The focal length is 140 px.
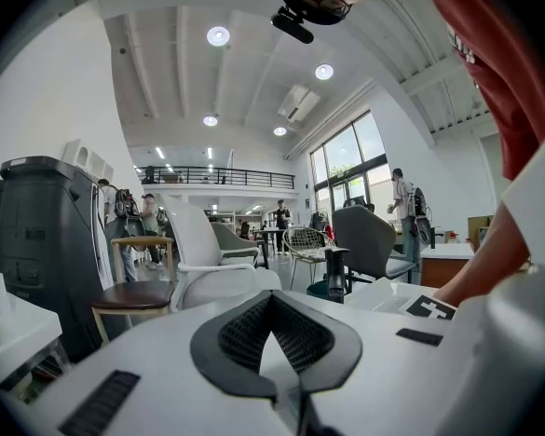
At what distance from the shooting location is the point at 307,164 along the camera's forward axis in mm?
6317

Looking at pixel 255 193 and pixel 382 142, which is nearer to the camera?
pixel 382 142

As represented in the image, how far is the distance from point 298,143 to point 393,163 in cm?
408.3

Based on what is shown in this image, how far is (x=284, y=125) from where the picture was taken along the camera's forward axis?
19.057ft

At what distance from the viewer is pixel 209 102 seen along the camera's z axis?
457.1 centimetres

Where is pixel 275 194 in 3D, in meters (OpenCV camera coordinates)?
(0.133, -1.121, 6.586)

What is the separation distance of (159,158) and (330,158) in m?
8.12

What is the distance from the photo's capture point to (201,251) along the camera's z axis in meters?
0.63

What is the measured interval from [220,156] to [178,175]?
226.4cm

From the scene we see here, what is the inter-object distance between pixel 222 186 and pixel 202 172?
1.27 m

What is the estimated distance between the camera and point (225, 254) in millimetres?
949

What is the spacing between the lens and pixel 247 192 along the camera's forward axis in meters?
6.03

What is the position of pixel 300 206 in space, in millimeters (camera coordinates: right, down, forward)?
(1381, -577, 6894)

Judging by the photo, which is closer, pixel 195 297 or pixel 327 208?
pixel 195 297

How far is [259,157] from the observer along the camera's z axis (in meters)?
6.51

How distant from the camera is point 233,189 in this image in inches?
227.15

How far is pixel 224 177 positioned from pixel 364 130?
5777 millimetres

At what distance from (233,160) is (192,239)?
627.4 centimetres

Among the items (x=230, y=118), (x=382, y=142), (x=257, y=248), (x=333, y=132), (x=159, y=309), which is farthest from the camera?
(x=230, y=118)

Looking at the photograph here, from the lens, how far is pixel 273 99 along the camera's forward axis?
4.63 m

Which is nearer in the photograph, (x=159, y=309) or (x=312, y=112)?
(x=159, y=309)

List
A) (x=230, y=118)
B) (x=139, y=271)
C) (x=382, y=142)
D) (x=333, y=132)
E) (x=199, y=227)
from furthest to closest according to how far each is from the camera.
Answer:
1. (x=230, y=118)
2. (x=333, y=132)
3. (x=382, y=142)
4. (x=139, y=271)
5. (x=199, y=227)

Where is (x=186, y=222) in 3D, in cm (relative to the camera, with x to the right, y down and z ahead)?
(-40.4, 1.9, 60.3)
